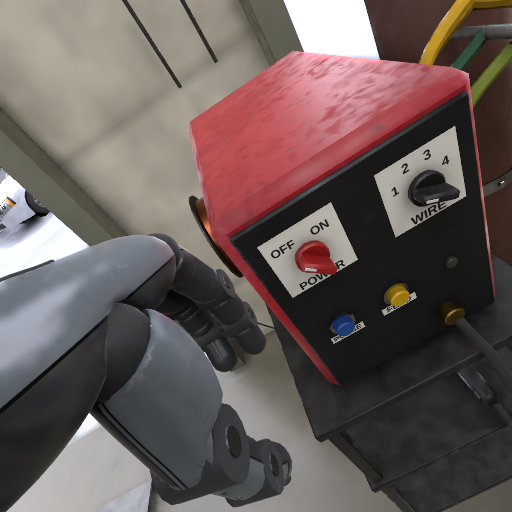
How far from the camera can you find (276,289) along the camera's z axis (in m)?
0.391

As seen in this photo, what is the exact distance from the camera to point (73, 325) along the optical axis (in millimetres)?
67

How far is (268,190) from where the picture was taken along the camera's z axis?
33.8 centimetres

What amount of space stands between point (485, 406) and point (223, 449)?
2.689 feet

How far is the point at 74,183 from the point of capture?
3.701 feet

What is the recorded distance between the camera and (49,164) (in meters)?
1.051

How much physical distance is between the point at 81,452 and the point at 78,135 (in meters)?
1.728

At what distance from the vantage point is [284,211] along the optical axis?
336mm

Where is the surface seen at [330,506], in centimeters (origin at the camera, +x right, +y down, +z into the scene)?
(25.0, 84.0, 110.9)

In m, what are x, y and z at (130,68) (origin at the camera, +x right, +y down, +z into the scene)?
(-0.381, -0.569, 1.004)

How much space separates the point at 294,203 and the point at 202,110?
91.7 centimetres

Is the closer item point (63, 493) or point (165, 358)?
point (165, 358)

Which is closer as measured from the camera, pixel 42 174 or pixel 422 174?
pixel 422 174

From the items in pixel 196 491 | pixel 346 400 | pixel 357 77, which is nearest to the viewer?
pixel 196 491

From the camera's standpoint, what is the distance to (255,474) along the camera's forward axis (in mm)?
111

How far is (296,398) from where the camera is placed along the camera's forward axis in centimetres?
143.3

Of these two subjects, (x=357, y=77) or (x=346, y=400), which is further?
(x=346, y=400)

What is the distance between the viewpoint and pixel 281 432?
136.4 centimetres

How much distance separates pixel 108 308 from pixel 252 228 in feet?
0.869

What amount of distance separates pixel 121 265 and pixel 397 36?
67.5 centimetres

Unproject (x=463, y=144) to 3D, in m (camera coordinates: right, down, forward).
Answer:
(0.213, -0.115, 0.340)

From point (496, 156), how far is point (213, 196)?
0.620m

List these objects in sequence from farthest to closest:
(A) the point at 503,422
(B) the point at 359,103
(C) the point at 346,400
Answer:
(A) the point at 503,422 > (C) the point at 346,400 > (B) the point at 359,103
